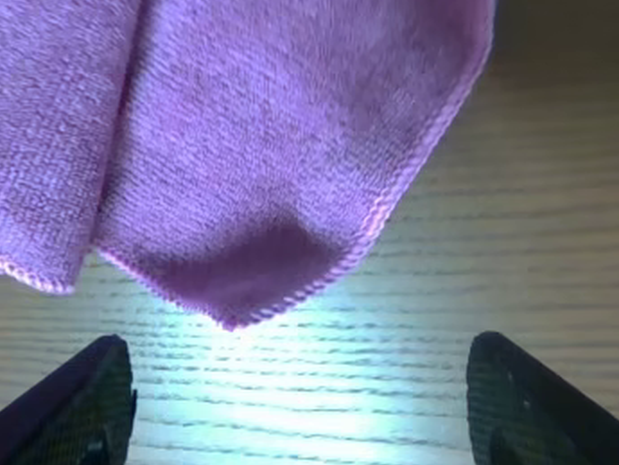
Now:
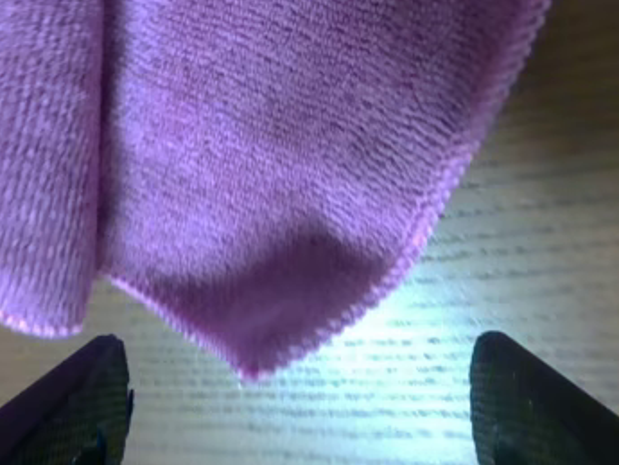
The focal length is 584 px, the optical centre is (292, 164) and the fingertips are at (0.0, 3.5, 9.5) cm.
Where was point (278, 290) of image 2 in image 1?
[250, 269]
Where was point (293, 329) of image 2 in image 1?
[265, 296]
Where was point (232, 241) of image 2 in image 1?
[214, 226]
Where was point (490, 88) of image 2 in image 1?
[438, 118]
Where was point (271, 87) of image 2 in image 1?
[266, 100]
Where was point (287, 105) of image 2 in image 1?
[278, 116]
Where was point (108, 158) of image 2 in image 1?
[116, 145]
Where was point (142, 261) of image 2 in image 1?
[131, 238]
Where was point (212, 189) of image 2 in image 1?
[204, 180]
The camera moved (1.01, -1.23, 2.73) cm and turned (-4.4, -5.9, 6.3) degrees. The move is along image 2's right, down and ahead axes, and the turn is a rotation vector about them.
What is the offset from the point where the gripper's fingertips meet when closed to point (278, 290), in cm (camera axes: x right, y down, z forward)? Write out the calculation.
Match in image 1: (250, 269)
Lens distortion: small
Without the rotation = (250, 269) rotated by (4.4, 5.9, -6.3) degrees = (319, 224)
Disparity in y = 224 - 290 = -66 px
Pixels from centre = 224 - 164 = 60 px
Depth = (focal length * move down - pixels from centre * move ahead) / disparity = (584 * (-1.23) - 60 * 2.73) / (-66) = (-718.32 - 163.8) / (-66) = -882.12 / (-66) = 13.4 cm
Right of the camera = (x - centre x) * depth / focal length = (278 - 292) * 13.4 / 584 = -0.3 cm
Down from the camera = (y - centre y) * depth / focal length = (290 - 164) * 13.4 / 584 = 2.9 cm
From the fingertips = (right, down, depth) - fingertips = (-0.3, 2.9, 13.4) - (0.0, 3.5, 9.5) = (-0.3, -0.6, 3.9) cm
Would closing now pinch that exact spot? no
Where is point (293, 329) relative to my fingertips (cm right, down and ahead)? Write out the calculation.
Match in image 1: (265, 296)
Lens distortion: small
Without the rotation = (265, 296) rotated by (4.4, 5.9, -6.3) degrees = (337, 249)
Disparity in y = 249 - 329 = -80 px
Pixels from centre = 249 - 164 = 85 px
Depth = (focal length * move down - pixels from centre * move ahead) / disparity = (584 * (-1.23) - 85 * 2.73) / (-80) = (-718.32 - 232.05) / (-80) = -950.37 / (-80) = 11.9 cm
Right of the camera = (x - centre x) * depth / focal length = (293 - 292) * 11.9 / 584 = 0.0 cm
Down from the camera = (y - centre y) * depth / focal length = (329 - 164) * 11.9 / 584 = 3.4 cm
From the fingertips = (right, down, depth) - fingertips = (0.0, 3.4, 11.9) - (0.0, 3.5, 9.5) = (0.0, -0.1, 2.4) cm
Would closing now pinch that exact spot? no
